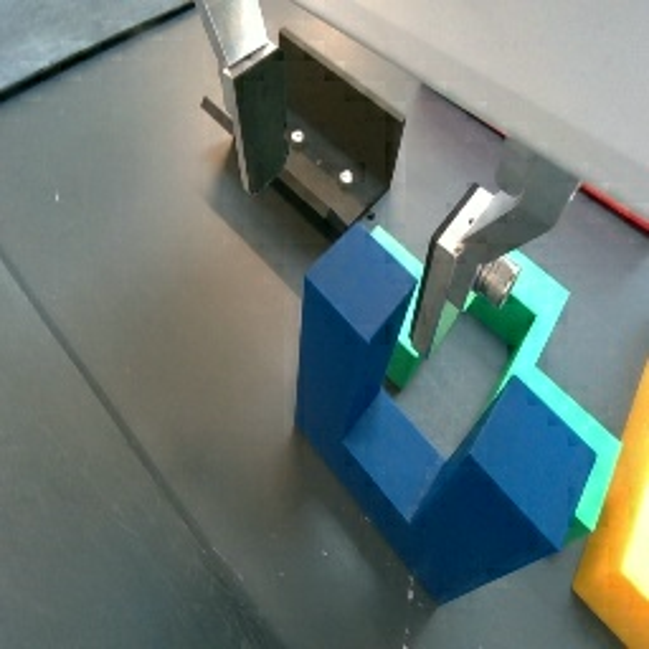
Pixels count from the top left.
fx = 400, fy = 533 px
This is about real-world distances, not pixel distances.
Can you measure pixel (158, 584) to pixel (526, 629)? about 17.0 cm
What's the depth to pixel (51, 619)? about 13.0 cm
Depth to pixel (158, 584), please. about 15.8 cm
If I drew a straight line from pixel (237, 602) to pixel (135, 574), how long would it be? about 4.7 cm
